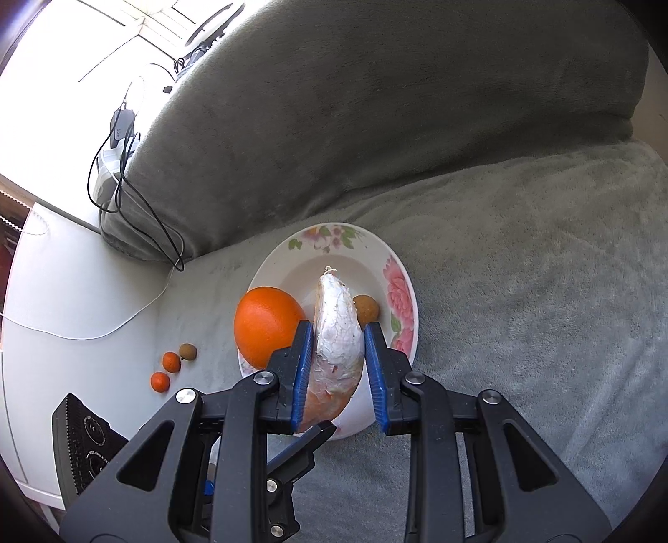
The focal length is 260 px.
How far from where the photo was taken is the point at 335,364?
0.110 metres

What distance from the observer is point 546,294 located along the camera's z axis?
0.131 metres

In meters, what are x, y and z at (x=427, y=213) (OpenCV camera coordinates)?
(0.077, -0.042, 0.205)

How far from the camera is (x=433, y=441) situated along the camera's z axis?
0.169 ft

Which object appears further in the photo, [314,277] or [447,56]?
[314,277]

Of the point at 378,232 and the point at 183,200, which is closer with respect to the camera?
the point at 378,232

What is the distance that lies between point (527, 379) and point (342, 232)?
7.15 inches

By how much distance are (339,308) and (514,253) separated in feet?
0.445

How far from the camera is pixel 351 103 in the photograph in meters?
0.171

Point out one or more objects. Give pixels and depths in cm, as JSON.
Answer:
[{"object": "wrapped fruit", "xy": [338, 329], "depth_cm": 11.1}, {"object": "grey cushion", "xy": [375, 125], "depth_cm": 18.9}, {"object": "plate", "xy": [334, 235], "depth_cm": 21.8}, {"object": "brown longan", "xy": [368, 309], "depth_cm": 18.4}]

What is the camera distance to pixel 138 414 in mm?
356

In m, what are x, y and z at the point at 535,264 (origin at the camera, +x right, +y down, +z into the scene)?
(0.141, 0.000, 0.141)

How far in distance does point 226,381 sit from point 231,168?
0.829ft

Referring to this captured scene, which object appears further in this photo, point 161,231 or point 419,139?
point 161,231

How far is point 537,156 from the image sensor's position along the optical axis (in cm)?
15.9

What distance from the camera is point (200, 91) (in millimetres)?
151

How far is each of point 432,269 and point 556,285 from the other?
0.323ft

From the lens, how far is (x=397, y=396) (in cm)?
7.4
